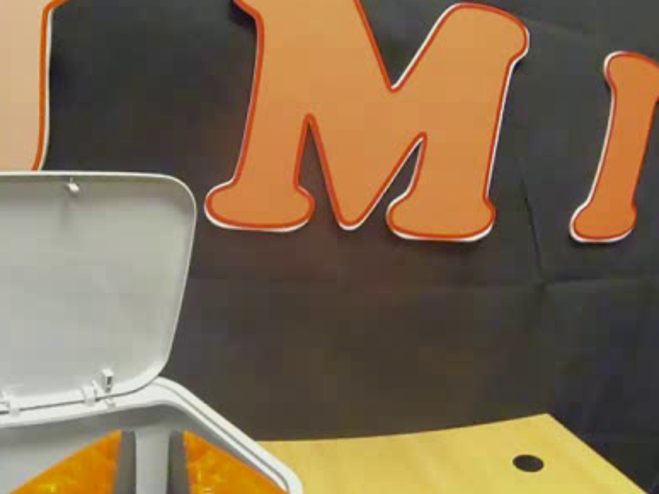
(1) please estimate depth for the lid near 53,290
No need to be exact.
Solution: 34 centimeters.
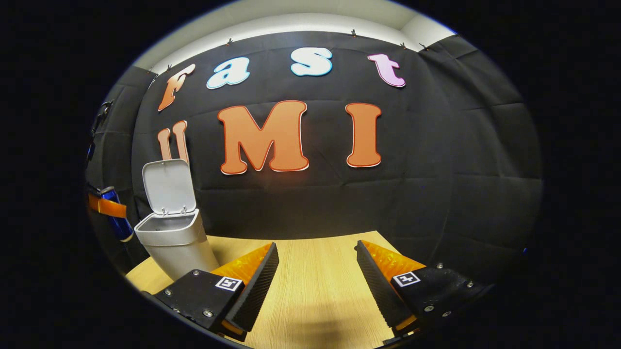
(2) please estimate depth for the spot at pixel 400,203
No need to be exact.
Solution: 68 centimeters.
